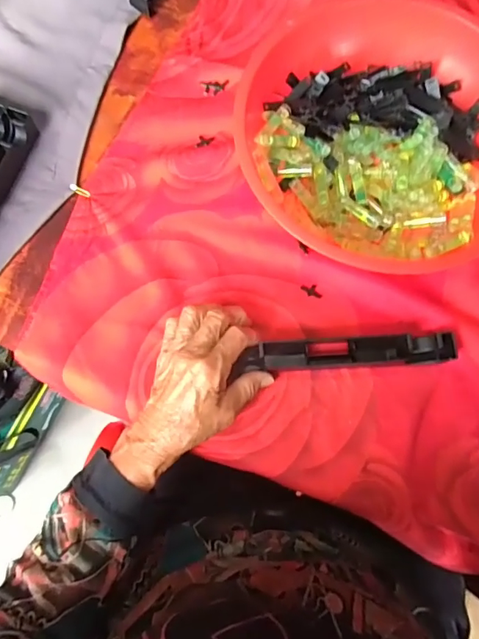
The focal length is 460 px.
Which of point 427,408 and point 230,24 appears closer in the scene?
point 427,408

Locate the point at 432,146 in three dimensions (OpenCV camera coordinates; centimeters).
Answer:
(17.0, -15.3, 42.7)

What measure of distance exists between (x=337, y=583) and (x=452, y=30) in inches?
18.35

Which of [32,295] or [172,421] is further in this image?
[32,295]

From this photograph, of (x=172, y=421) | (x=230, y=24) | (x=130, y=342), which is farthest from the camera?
(x=230, y=24)

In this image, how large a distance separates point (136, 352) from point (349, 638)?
264 millimetres

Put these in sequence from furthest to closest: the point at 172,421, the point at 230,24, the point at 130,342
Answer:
the point at 230,24
the point at 130,342
the point at 172,421

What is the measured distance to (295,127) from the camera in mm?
416

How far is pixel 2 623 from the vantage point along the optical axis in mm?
306

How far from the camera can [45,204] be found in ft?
1.429

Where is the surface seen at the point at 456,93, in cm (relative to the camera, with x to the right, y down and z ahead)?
(19.9, -20.9, 44.7)

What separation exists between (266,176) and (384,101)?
13.7 cm

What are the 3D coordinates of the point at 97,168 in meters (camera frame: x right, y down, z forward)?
(-0.140, -0.148, 0.444)

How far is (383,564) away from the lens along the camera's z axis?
16.49 inches

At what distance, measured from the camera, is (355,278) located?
43.4 centimetres

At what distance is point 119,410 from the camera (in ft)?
1.310

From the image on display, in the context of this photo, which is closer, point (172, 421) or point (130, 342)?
point (172, 421)

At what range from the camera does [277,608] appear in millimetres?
313

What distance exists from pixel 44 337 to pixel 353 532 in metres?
0.340

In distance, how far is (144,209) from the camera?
440 mm

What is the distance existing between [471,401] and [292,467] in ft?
0.543

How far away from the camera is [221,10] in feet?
1.618

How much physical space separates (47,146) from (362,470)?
423 millimetres
